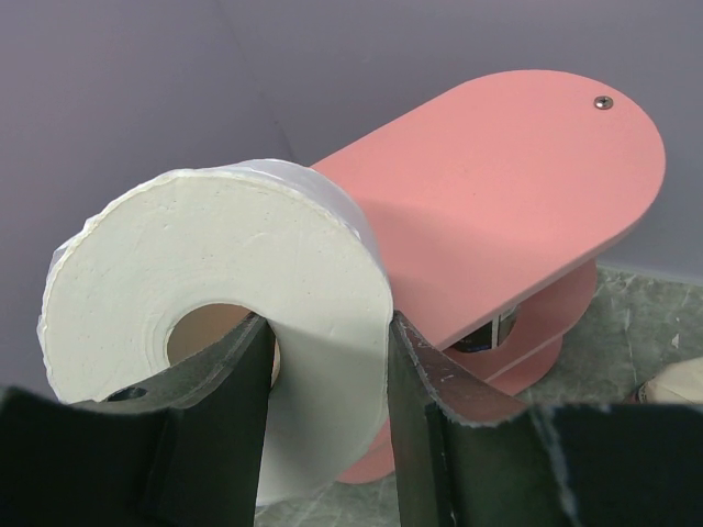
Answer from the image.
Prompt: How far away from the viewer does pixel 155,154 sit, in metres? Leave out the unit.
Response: 0.394

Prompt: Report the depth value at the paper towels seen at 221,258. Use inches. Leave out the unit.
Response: 4.8

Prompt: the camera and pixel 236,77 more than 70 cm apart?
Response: no

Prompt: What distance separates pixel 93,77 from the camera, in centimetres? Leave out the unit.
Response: 32.5

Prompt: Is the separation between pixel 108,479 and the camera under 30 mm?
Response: no

